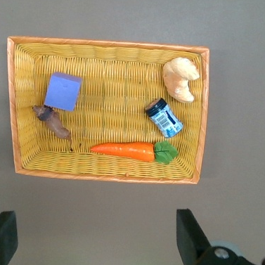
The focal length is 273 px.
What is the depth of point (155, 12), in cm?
57.0
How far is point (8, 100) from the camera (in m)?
0.61
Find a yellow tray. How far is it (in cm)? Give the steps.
Pixel: (23, 107)
Edges: (10, 106), (206, 115)
Size in pixels = sqrt((206 - 10)**2 + (115 - 106)**2) = 196 px
Real size ~ 39.3 cm
Distance = focal length * real size / size in pixels = 273 * 39.3 / 196 = 54.7 cm
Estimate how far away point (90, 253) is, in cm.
66.6
